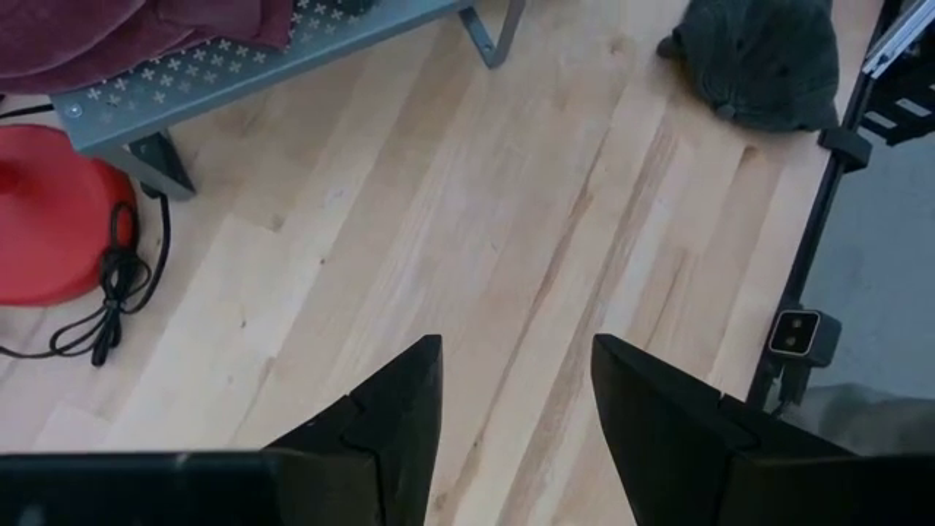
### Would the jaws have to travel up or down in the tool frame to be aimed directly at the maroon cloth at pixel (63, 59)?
up

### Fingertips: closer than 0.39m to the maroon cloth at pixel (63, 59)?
yep

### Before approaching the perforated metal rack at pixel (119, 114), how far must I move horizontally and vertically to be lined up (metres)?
0.226m left; 0.046m up

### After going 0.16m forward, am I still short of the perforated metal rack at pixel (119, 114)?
yep

